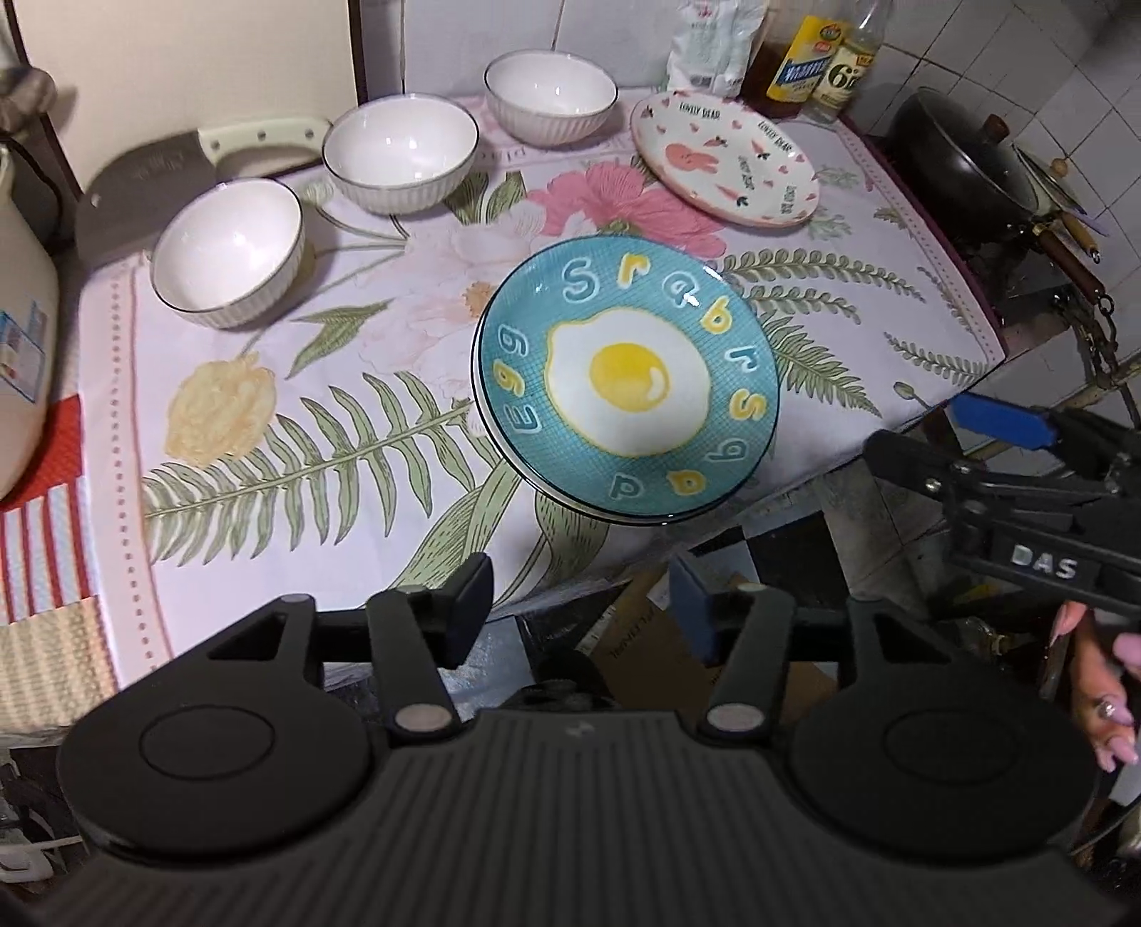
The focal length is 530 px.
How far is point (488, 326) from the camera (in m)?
0.32
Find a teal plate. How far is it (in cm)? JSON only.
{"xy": [624, 374], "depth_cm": 35.1}
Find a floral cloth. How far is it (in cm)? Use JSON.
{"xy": [314, 452], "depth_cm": 31.0}
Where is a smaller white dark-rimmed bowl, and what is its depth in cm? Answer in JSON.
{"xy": [394, 155], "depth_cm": 37.9}
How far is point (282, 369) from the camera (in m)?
0.32
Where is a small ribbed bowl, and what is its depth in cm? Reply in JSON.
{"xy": [548, 98], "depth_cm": 43.3}
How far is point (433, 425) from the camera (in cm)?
33.2
